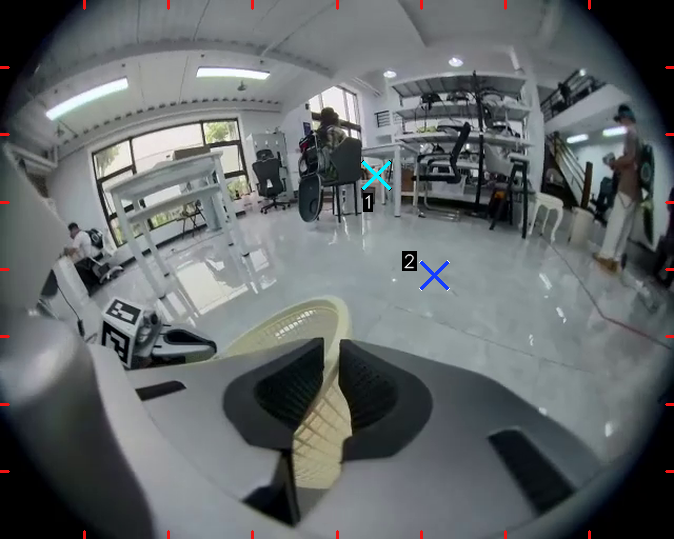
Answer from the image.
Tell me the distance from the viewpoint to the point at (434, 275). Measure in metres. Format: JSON {"value_m": 0.69}
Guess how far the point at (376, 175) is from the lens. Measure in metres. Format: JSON {"value_m": 6.89}
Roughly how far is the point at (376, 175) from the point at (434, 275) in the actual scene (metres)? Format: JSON {"value_m": 7.70}
